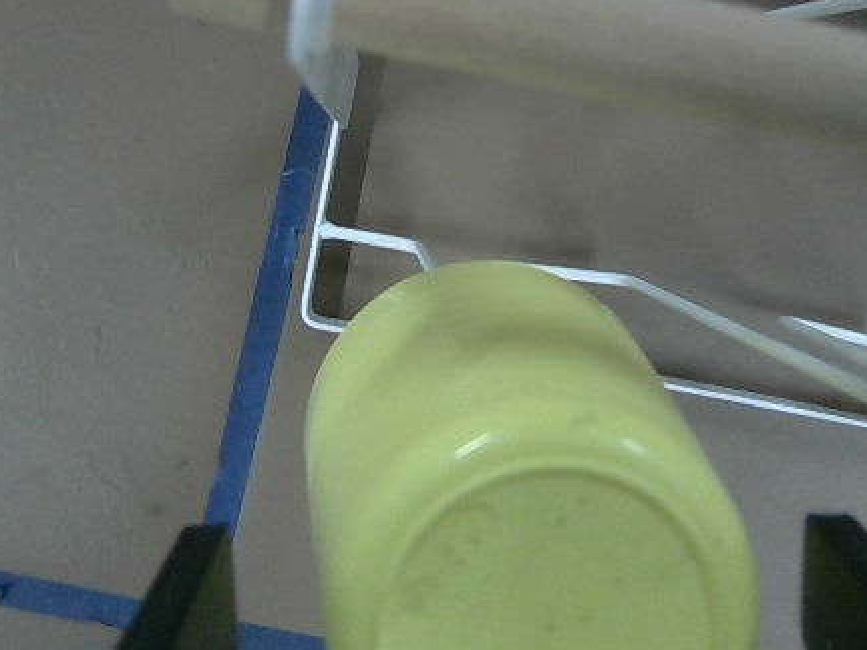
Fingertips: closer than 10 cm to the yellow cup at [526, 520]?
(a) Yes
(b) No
a
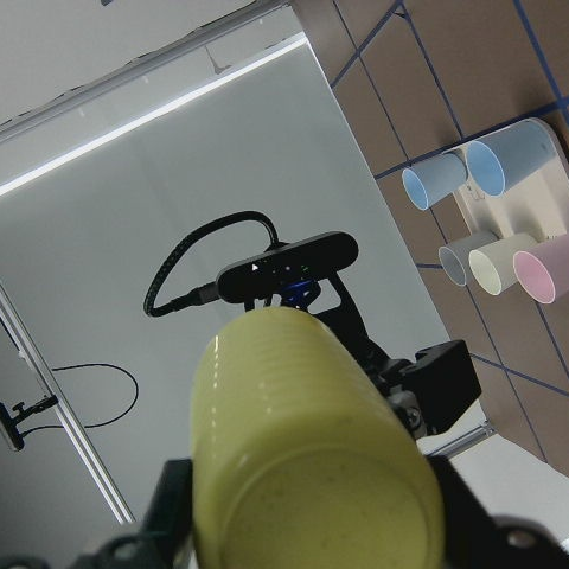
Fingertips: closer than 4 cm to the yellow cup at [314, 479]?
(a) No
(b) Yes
a
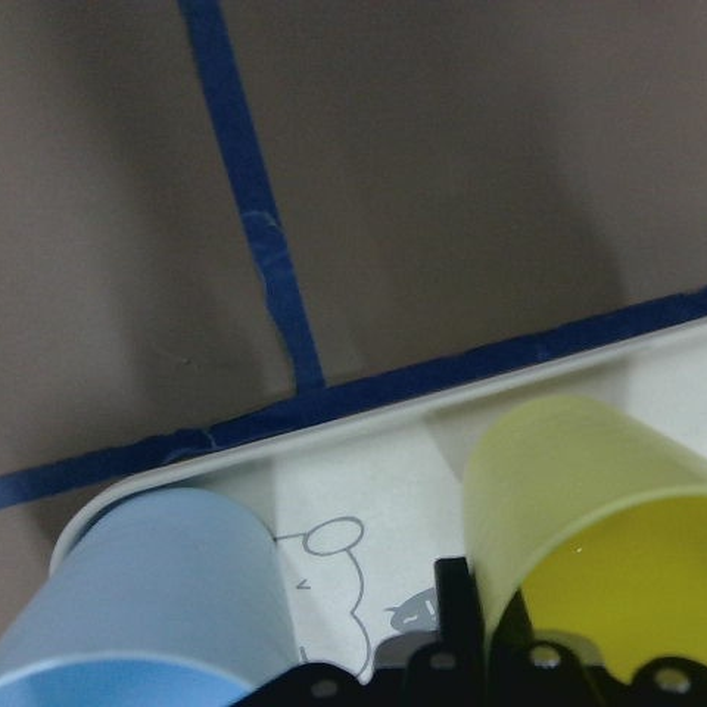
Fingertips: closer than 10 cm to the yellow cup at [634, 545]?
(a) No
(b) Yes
b
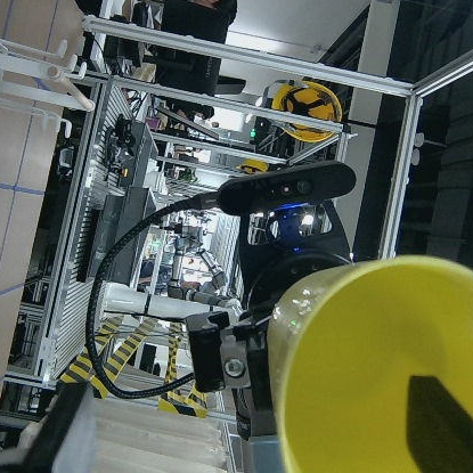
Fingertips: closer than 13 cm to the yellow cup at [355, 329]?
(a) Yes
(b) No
a
